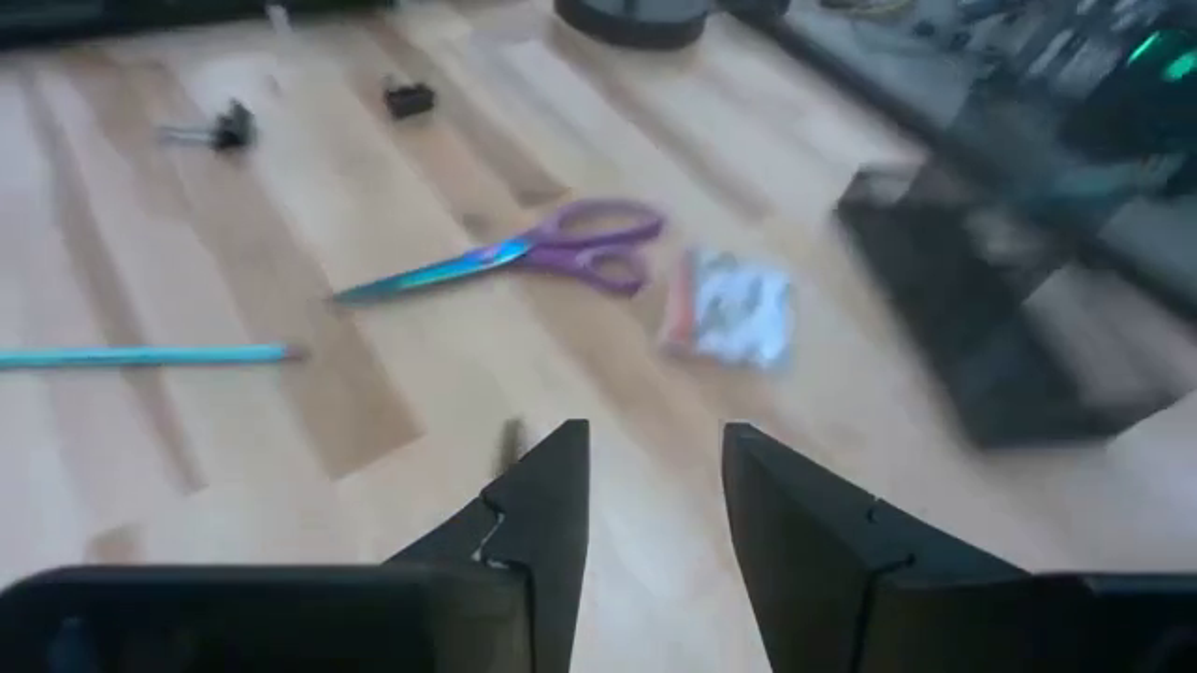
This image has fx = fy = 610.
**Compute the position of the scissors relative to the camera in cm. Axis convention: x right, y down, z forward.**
(-3.7, -5.3, 37.0)

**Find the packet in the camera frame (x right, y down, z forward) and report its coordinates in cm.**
(8.0, -2.0, 36.7)

